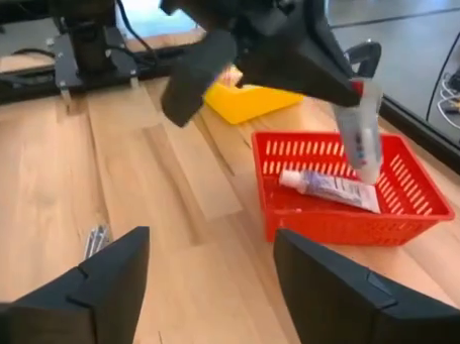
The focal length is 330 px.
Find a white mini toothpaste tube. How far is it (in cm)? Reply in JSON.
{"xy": [360, 127], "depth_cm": 23.0}
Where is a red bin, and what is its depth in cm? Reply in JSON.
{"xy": [342, 218], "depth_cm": 26.6}
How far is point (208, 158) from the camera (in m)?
0.394
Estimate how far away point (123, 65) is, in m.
0.519
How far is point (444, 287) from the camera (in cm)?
27.2
